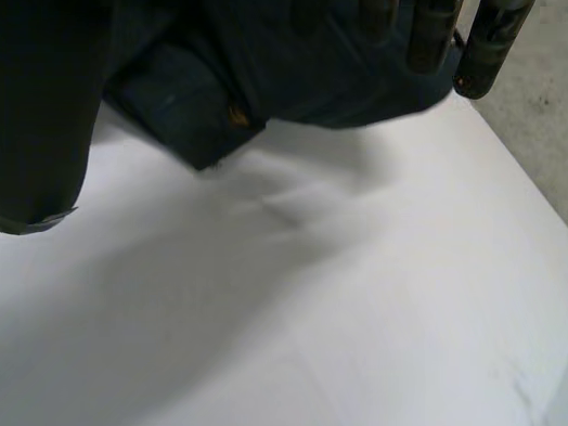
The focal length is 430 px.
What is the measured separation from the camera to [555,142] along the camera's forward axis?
0.58m

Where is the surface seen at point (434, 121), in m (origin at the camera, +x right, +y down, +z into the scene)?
(0.174, -0.106, 0.486)

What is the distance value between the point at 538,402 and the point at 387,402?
155 mm

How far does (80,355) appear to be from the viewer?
15.0 centimetres

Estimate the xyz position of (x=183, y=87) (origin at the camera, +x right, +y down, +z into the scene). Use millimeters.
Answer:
(-52, -65, 220)

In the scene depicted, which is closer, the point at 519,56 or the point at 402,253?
the point at 402,253

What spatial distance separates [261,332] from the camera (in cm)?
19.9

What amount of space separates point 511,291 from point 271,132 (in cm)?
25.6

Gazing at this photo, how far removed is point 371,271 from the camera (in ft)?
0.89

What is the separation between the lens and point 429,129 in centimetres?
46.6

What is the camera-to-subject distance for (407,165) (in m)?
0.38

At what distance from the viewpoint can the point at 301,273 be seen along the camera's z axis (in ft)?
0.77

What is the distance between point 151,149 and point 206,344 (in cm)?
10.2

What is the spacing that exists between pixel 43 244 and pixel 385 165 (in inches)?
10.54

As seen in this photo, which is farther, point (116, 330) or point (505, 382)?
point (505, 382)

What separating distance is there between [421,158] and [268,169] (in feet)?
0.67

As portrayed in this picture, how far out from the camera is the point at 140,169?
0.21m

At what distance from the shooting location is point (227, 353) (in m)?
0.18

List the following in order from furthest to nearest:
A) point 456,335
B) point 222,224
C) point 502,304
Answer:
point 502,304, point 456,335, point 222,224

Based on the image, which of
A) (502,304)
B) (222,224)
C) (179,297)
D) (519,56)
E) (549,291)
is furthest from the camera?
(519,56)

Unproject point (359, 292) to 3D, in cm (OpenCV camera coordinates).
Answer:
(4.5, 4.7, 25.4)

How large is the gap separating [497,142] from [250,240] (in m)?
0.51

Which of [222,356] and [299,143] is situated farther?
[299,143]
